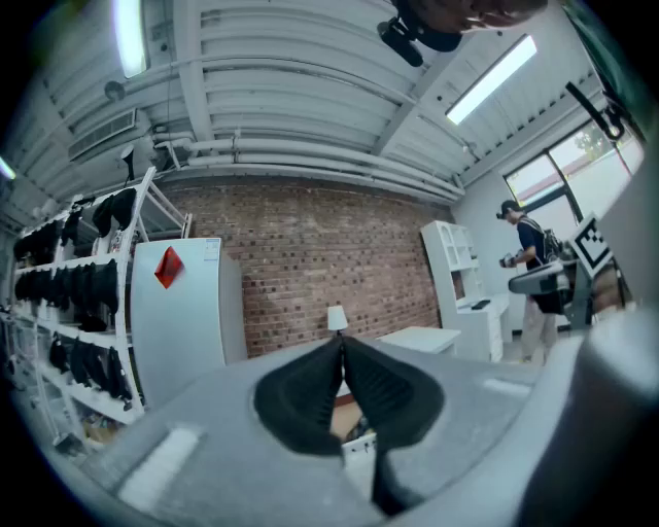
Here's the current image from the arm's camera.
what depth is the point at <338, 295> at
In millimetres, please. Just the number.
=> 1365
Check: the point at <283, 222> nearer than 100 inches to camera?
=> Yes.
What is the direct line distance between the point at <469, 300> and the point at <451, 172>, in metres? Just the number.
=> 2.074
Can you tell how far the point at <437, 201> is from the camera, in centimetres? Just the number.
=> 231.9
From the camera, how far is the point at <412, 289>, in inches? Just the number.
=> 65.3
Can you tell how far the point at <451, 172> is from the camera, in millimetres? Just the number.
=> 2059
